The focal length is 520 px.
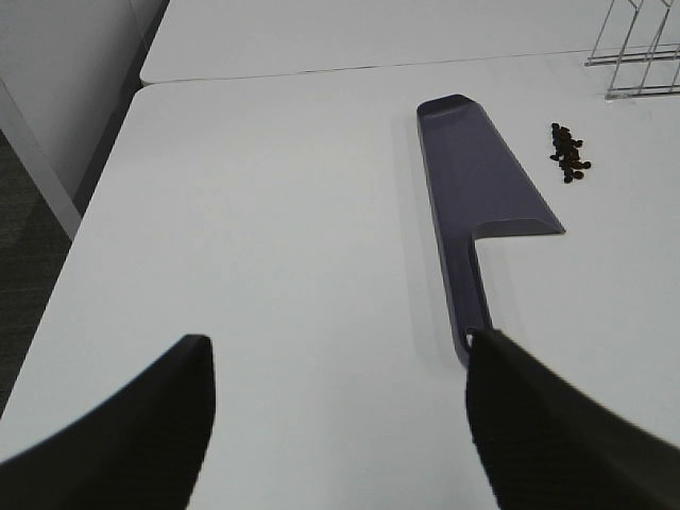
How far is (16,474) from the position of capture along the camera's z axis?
0.07 m

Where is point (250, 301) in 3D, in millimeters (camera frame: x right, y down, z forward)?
(-74, 59, 442)

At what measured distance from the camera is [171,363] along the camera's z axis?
0.10 metres

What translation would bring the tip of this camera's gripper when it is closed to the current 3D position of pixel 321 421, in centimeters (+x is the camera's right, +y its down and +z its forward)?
(-1.2, 10.2, 25.0)

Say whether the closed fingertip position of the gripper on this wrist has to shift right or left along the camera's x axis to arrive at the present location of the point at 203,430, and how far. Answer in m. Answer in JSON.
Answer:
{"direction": "left", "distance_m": 0.028}

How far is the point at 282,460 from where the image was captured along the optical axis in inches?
13.96

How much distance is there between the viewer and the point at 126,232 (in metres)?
0.50

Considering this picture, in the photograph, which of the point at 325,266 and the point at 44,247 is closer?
the point at 325,266

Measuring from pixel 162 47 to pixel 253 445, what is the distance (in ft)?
1.90

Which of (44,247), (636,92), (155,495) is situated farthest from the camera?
(44,247)

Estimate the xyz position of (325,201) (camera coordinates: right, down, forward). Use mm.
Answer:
(-12, -30, 518)

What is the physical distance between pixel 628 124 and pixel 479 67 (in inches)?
7.38

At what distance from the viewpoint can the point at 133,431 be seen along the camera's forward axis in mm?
79

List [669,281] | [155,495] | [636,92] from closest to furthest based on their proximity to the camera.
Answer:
[155,495]
[669,281]
[636,92]

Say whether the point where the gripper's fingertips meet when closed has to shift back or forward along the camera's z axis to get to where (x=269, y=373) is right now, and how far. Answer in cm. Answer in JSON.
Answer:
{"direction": "forward", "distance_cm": 27.6}

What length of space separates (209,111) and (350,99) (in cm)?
16.8

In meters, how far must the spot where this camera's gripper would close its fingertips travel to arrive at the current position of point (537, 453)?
0.05

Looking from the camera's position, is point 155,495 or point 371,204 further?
point 371,204

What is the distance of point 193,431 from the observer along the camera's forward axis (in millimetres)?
105

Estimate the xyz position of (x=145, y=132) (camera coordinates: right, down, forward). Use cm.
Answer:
(-22.1, -11.4, 60.4)

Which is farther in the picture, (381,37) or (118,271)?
(381,37)

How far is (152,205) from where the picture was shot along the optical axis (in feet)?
1.72

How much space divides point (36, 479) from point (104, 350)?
0.39 m

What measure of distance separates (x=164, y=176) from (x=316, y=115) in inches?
7.31

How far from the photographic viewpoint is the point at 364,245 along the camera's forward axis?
0.48m

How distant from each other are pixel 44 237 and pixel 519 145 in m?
1.18

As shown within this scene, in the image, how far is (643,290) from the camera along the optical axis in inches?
17.05
